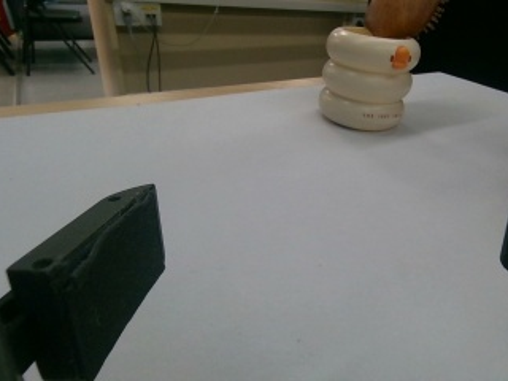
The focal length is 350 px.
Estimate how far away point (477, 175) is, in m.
0.330
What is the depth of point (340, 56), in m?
0.366
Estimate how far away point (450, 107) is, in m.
0.510
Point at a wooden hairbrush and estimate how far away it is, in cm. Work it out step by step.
Pixel: (399, 19)
Opposite edges: (365, 19), (437, 19)
Size in the image = 437 - 365 = 72 px
True size ~ 7.7 cm
Distance from the camera = focal length * true size / size in the image = 350 * 7.7 / 72 = 37.4 cm
